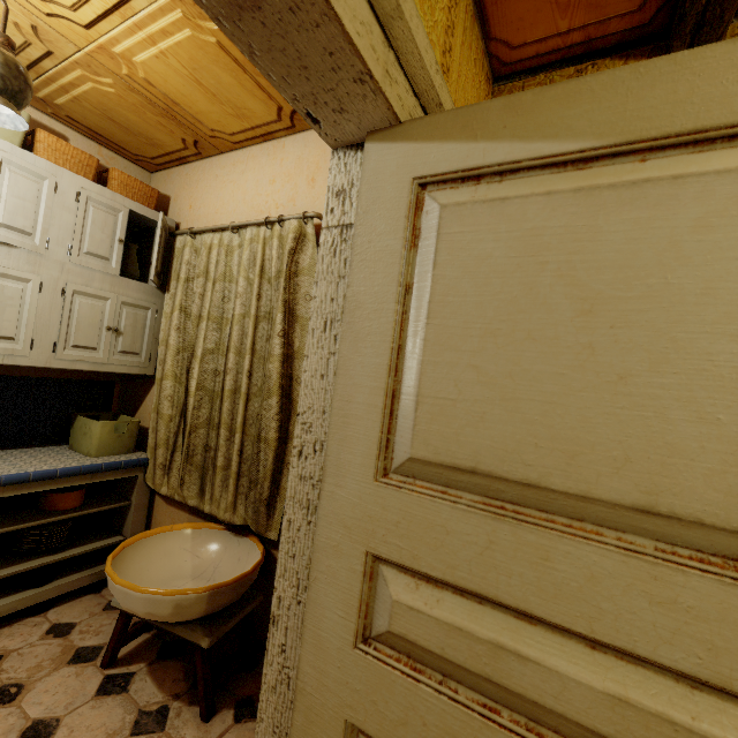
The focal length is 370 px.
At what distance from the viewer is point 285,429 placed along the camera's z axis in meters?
1.91

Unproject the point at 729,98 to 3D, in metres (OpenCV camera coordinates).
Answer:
(0.57, -0.43, 0.58)

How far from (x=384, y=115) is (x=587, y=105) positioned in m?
0.42

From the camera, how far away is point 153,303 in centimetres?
256

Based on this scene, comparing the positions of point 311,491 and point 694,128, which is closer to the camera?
point 694,128

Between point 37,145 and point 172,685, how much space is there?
2881 millimetres

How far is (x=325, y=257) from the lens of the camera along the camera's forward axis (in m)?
0.98

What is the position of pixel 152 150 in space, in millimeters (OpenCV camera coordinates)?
(-1524, -1541, 2602)

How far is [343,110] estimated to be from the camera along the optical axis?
852 millimetres

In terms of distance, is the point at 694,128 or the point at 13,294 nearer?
the point at 694,128

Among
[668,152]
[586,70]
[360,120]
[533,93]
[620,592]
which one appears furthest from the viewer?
[586,70]

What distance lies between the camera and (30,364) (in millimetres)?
2020

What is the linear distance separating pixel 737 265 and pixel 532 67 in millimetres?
1529

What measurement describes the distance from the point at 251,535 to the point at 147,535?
1.76 feet

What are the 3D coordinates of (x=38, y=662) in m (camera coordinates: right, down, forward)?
(-1.55, 1.38, 1.74)

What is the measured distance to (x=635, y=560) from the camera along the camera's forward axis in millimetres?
591

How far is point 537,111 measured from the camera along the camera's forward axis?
723mm

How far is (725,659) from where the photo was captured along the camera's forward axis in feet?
1.75

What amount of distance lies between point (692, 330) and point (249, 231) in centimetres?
215

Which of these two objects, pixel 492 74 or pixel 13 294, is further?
pixel 13 294

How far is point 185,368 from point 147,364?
0.35m

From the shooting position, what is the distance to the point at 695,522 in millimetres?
561

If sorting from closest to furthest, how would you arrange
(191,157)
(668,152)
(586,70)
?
(668,152)
(586,70)
(191,157)
